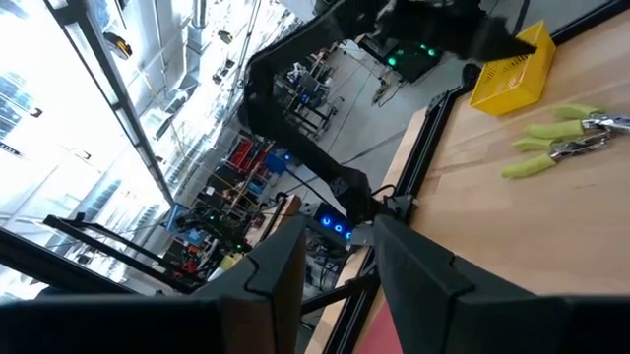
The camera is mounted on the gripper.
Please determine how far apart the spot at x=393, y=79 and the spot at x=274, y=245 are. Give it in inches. About 172.4 in, straight-line.
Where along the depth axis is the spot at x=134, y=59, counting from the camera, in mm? 3763 mm from the camera.
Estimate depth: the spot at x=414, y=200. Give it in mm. Maybe 690 mm.
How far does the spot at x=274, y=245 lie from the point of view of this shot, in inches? Somewhere near 3.1 in.
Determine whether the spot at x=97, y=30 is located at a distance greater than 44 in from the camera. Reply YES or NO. YES.
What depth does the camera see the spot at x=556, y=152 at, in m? I'd estimate 0.435 m.
